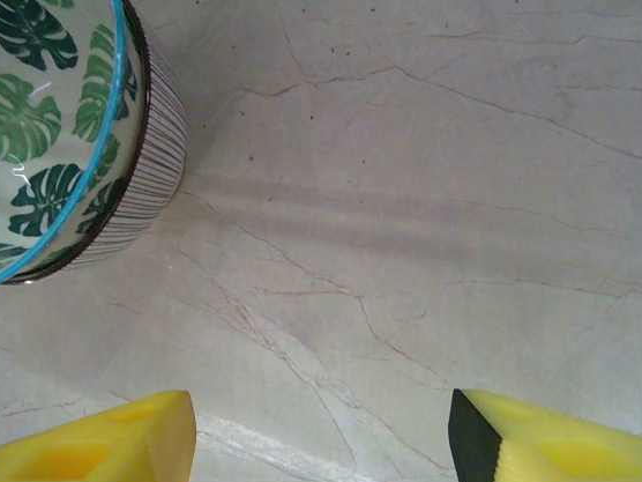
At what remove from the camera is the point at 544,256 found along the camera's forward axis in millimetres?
143

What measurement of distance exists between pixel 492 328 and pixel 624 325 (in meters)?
0.036

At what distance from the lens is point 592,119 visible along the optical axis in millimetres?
143

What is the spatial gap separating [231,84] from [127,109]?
0.074m

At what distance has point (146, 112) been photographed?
139mm

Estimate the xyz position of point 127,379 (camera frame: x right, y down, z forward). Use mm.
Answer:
(-84, 60, 195)

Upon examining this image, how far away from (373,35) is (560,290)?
0.373 feet

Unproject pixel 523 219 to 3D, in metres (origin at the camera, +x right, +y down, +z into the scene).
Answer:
(0.065, -0.007, 0.147)

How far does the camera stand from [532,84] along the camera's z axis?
0.496 feet

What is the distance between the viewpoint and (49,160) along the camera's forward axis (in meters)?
0.192

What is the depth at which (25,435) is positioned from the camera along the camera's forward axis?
0.694ft

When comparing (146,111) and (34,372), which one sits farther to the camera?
(34,372)

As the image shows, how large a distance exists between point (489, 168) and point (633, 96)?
46 millimetres

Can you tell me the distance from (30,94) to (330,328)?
16.0 cm

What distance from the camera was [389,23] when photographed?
0.172 meters

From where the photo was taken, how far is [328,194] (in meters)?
0.172

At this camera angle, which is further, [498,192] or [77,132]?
[77,132]

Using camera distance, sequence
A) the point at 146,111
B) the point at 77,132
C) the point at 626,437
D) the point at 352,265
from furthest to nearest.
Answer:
the point at 77,132 → the point at 352,265 → the point at 146,111 → the point at 626,437

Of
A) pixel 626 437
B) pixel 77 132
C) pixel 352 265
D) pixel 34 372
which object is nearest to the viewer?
pixel 626 437

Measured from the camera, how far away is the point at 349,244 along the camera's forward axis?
6.57 inches

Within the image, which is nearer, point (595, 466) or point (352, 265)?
point (595, 466)

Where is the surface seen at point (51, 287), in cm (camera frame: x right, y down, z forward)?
(-13.2, 2.3, 21.8)

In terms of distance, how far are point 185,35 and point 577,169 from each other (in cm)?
17.3
